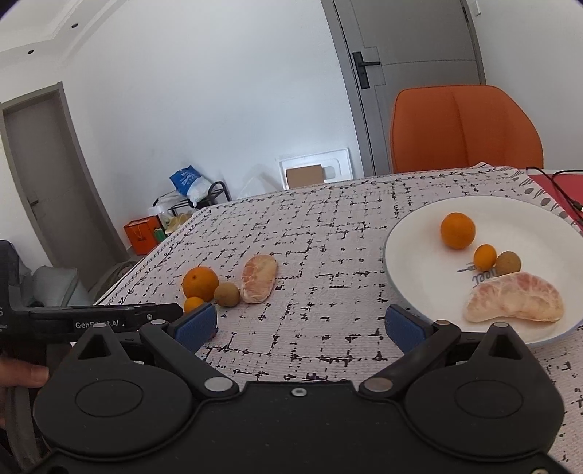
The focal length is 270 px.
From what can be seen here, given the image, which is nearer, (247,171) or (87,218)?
(247,171)

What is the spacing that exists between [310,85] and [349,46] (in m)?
0.357

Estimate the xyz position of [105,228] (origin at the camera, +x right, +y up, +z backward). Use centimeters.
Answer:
(-196.4, 13.1, -225.2)

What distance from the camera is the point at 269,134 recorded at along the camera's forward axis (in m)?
1.704

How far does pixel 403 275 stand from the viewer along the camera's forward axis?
0.209m

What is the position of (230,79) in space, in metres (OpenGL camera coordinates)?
(-0.453, 1.072, -1.546)

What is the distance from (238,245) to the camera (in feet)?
1.264

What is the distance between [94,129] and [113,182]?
60.3 centimetres

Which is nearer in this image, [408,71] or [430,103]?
[430,103]

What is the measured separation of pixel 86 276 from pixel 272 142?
2.170m

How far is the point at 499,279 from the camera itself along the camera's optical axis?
6.81 inches

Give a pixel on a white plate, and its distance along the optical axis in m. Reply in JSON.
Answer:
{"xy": [411, 233], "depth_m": 0.254}

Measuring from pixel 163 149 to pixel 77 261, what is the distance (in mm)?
1374

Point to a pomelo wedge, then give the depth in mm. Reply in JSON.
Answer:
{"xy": [515, 297], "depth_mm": 154}

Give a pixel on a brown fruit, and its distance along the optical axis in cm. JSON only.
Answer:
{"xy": [508, 263], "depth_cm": 18.0}

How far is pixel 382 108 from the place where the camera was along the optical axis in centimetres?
143.3

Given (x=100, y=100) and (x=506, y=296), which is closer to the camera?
(x=506, y=296)

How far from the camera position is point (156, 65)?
1544 millimetres

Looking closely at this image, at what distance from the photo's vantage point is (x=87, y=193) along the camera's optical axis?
2.058 metres

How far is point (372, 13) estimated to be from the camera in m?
1.122
